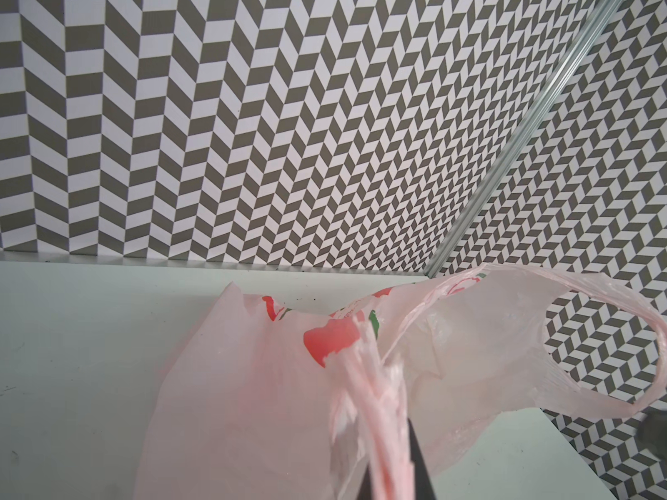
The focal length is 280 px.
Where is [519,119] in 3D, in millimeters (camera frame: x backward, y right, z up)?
(-628, 452, 297)

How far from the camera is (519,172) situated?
658 millimetres

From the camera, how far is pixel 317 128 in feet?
1.483

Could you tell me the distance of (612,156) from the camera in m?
0.511

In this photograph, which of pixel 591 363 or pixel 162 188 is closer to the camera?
pixel 162 188

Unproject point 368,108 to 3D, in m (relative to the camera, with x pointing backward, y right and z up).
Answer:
(-0.466, 0.062, 0.215)

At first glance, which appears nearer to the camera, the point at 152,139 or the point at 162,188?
the point at 152,139

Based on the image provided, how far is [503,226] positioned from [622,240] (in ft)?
0.802

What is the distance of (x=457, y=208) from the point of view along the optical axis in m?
0.734

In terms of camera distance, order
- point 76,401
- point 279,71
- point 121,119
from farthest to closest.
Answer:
1. point 279,71
2. point 121,119
3. point 76,401

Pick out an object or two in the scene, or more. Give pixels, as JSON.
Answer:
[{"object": "gripped handle", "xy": [374, 390]}]

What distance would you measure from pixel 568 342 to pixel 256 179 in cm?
72.7

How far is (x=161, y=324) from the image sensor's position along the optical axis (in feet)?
1.218

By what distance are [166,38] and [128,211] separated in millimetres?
199

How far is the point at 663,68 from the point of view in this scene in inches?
18.03

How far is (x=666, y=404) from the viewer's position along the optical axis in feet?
1.380

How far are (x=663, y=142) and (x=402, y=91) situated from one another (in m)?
0.519

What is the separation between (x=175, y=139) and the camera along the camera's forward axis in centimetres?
39.0
